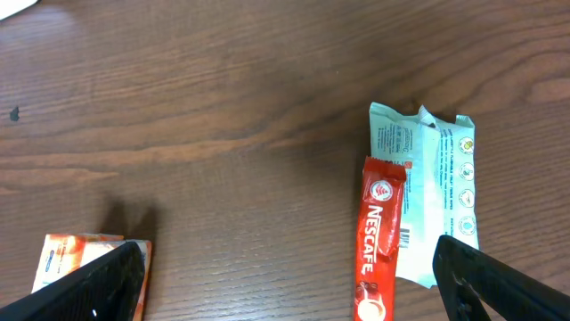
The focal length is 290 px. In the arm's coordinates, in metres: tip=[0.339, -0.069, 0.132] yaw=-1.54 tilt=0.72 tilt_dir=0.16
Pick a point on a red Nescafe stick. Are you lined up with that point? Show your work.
Red Nescafe stick: at (378, 241)
Spot straight below the gripper: (303, 252)
Gap right in the picture: about 0.053 m
Gap up in the picture: about 0.008 m
Picture right, in the arm's axes = (cos(yaw), sin(yaw)) = (cos(-1.54), sin(-1.54)) = (0.031, -1.000)
Picture up, in the arm's axes = (-sin(yaw), cos(yaw)) = (1.000, 0.031)
Move = gap right * picture right + gap up * picture up = 0.053 * (0.031, -1.000) + 0.008 * (1.000, 0.031) = (0.010, -0.053) m
Target = tip + move = (0.339, -0.069) + (0.010, -0.053) = (0.349, -0.122) m
Distance to move = sqrt(0.010^2 + (-0.053)^2) = 0.054 m
Lined up (within 0.02 m)? 0.054 >= 0.02, so no
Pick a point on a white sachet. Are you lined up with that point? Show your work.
White sachet: at (436, 188)
Spot straight below the gripper: (303, 252)
Gap right in the picture: about 0.097 m
Gap up in the picture: about 0.044 m
Picture right, in the arm's axes = (cos(yaw), sin(yaw)) = (cos(-1.54), sin(-1.54)) = (0.031, -1.000)
Picture up, in the arm's axes = (-sin(yaw), cos(yaw)) = (1.000, 0.031)
Move = gap right * picture right + gap up * picture up = 0.097 * (0.031, -1.000) + 0.044 * (1.000, 0.031) = (0.047, -0.096) m
Target = tip + move = (0.339, -0.069) + (0.047, -0.096) = (0.386, -0.165) m
Distance to move = sqrt(0.047^2 + (-0.096)^2) = 0.107 m
Lined up (within 0.02 m)? 0.107 >= 0.02, so no
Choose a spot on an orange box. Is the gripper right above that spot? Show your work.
Orange box: at (64, 256)
Spot straight below the gripper: (303, 252)
Gap right in the picture: about -0.162 m
Gap up in the picture: about -0.003 m
Picture right, in the arm's axes = (cos(yaw), sin(yaw)) = (cos(-1.54), sin(-1.54)) = (0.031, -1.000)
Picture up, in the arm's axes = (-sin(yaw), cos(yaw)) = (1.000, 0.031)
Move = gap right * picture right + gap up * picture up = -0.162 * (0.031, -1.000) + (-0.003) * (1.000, 0.031) = (-0.008, 0.162) m
Target = tip + move = (0.339, -0.069) + (-0.008, 0.162) = (0.331, 0.093) m
Distance to move = sqrt((-0.008)^2 + 0.162^2) = 0.162 m
Lined up (within 0.02 m)? 0.162 >= 0.02, so no
